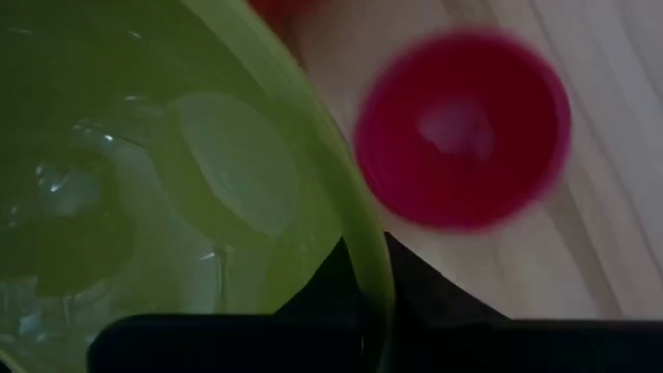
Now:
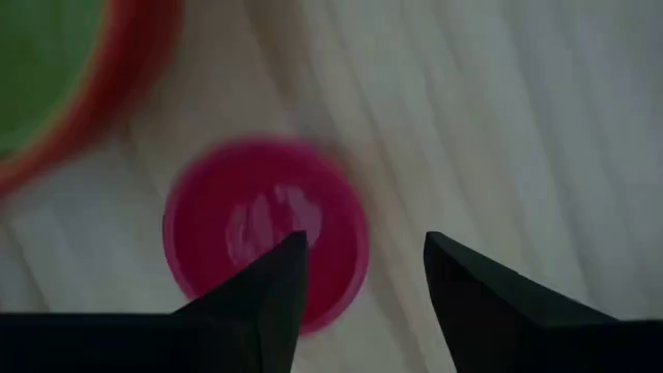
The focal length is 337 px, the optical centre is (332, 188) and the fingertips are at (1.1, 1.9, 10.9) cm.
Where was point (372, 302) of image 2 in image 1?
[550, 224]
